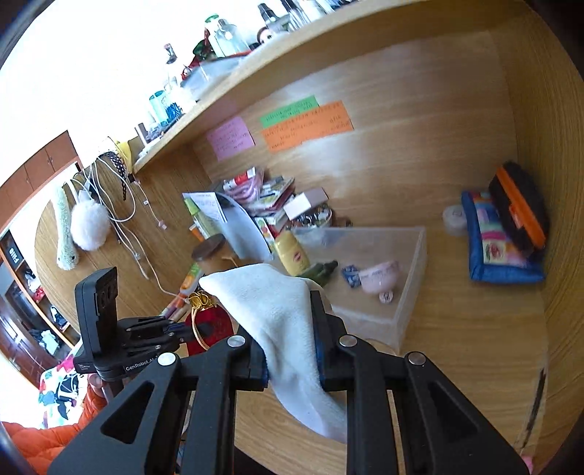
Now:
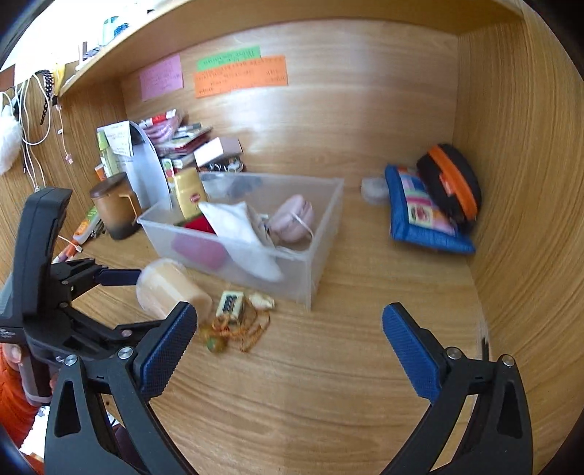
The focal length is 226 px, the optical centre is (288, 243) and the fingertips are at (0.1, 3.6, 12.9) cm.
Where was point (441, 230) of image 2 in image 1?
[513, 264]
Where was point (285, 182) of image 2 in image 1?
[372, 234]
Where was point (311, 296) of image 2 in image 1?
[399, 343]
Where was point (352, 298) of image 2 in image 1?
[438, 341]
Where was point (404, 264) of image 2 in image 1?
[483, 300]
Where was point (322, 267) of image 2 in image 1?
[410, 313]
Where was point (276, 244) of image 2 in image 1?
[370, 297]
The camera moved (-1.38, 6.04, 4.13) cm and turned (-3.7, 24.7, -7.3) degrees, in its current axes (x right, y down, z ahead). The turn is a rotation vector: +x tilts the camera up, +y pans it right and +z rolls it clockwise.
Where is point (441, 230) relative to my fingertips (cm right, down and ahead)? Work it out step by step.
Same point in image 1: (513, 264)
Lens distortion: too large to triangulate
Depth ≈ 24.6 cm
Right of the camera ≈ 19.9 cm
Down from the camera ≈ -1.7 cm
From the fingertips = (right, down, depth) − fingertips = (19.9, -1.7, 24.6) − (0.1, 3.6, 12.9) = (19.8, -5.3, 11.7) cm
Between the fingers? no
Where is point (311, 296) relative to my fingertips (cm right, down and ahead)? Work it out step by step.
Same point in image 1: (399, 343)
Lens distortion: too large to triangulate
Depth ≈ 22.2 cm
Right of the camera = (x − centre x) × depth ÷ focal length = (311 − 288) × 22.2 ÷ 226 = 2.3 cm
Down from the camera = (y − centre y) × depth ÷ focal length = (296 − 243) × 22.2 ÷ 226 = 5.2 cm
From the fingertips = (right, down, depth) − fingertips = (2.3, 5.2, 22.2) − (0.1, 3.6, 12.9) = (2.2, 1.6, 9.3) cm
Between the fingers? no
